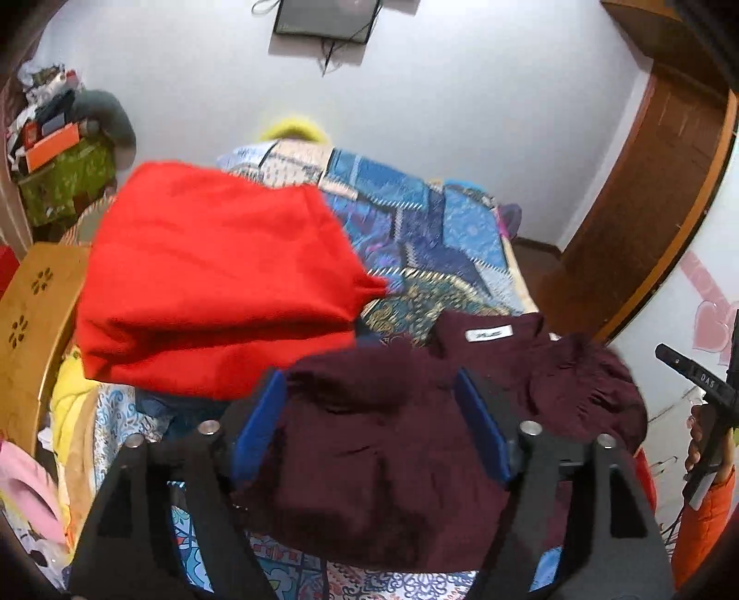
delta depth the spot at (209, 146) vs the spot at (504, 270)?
41.4 centimeters
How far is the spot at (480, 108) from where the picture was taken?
116.3 centimeters
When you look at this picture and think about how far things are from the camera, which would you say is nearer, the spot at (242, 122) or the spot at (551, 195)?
the spot at (242, 122)
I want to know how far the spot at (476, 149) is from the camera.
135.8 centimeters
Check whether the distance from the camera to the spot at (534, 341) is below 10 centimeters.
no
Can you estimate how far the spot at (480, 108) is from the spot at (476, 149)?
25.2 centimeters
